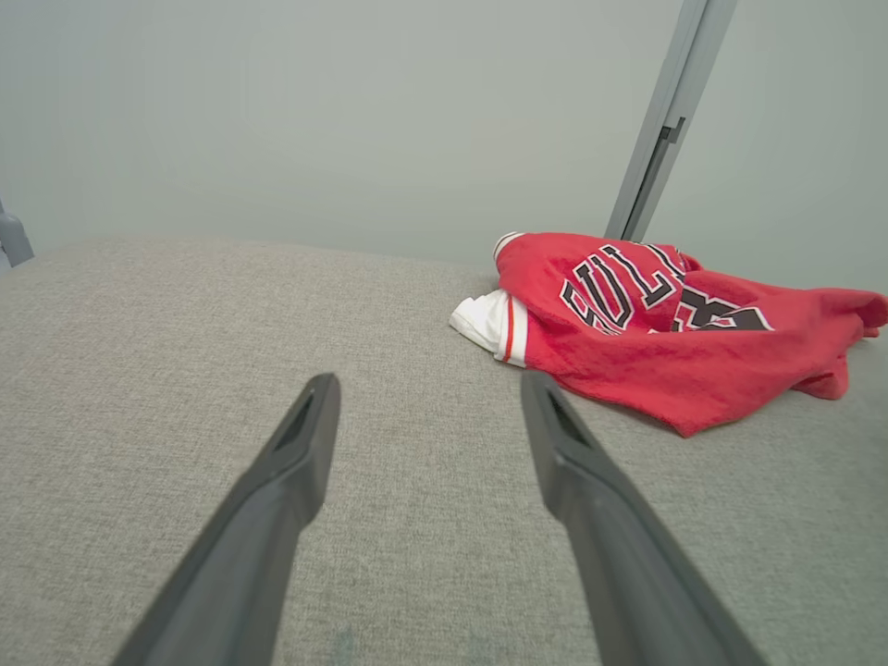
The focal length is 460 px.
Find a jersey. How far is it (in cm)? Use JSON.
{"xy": [669, 339], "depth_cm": 27.1}
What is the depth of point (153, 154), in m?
0.647
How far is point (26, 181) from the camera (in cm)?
66.6
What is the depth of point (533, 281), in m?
0.314
